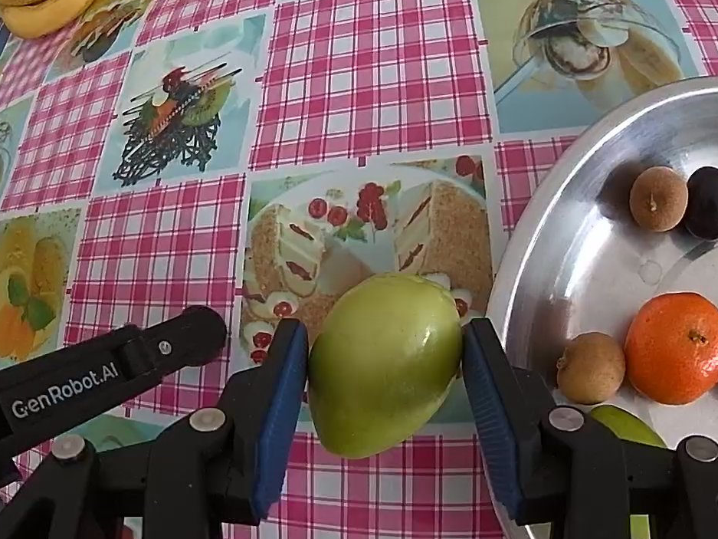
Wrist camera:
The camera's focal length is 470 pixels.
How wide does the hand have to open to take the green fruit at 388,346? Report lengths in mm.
36mm
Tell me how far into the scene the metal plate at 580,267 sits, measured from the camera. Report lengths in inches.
6.8in
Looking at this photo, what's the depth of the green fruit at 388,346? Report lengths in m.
0.108m
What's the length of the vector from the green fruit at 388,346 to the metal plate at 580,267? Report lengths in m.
0.102m
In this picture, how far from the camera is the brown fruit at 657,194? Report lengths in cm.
15.9cm
